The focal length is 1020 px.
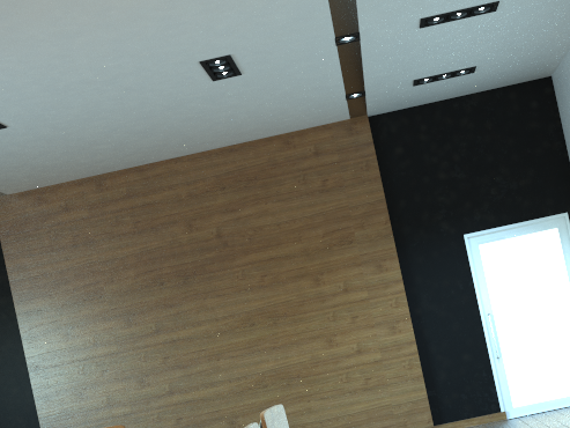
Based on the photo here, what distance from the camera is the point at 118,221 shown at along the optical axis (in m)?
11.9

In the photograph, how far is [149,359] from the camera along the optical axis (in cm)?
1173

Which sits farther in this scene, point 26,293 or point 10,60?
point 26,293

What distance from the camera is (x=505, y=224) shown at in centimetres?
1158

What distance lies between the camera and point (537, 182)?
11.6 m

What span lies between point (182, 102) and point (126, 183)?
8.81ft

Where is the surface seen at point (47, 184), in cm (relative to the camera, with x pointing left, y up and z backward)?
(269, 32, -1196)

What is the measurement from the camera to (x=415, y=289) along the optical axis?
11.6 meters

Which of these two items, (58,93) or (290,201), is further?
(290,201)

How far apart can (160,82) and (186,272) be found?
11.6 feet

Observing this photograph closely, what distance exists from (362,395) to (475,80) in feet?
12.1

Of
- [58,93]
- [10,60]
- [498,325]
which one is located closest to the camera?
[10,60]

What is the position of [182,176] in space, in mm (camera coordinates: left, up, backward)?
(1169, 418, -11904)

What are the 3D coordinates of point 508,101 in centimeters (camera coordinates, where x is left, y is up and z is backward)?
(-254, 128, -1172)

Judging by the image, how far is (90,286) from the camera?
11.9 meters

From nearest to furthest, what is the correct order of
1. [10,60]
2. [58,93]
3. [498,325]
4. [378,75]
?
[10,60], [58,93], [378,75], [498,325]

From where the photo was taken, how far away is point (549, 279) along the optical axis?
11496 millimetres

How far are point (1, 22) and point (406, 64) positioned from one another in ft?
14.1

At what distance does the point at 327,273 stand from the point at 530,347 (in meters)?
2.45

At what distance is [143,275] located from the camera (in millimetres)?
11838

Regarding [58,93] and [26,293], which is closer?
[58,93]

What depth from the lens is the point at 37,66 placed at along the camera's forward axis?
766 cm

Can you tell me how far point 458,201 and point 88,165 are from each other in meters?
4.13
